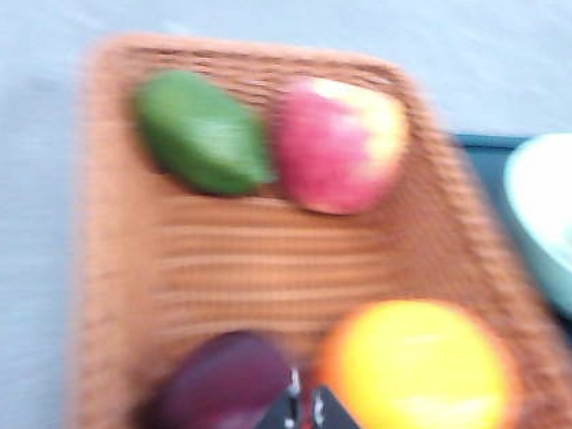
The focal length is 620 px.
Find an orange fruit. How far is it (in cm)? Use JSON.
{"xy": [421, 373], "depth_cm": 24.0}
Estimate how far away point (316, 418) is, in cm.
11.0
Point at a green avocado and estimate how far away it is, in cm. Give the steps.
Pixel: (204, 136)
Opposite edges: (138, 88), (265, 181)
Size in pixels = √((265 − 138)² + (181 − 88)²) = 157 px
Real size ≈ 9.1 cm
Distance from the camera = focal length × real size / size in pixels = 620 × 9.1 / 157 = 35.9 cm
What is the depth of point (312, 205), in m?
0.354
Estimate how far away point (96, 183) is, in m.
0.282
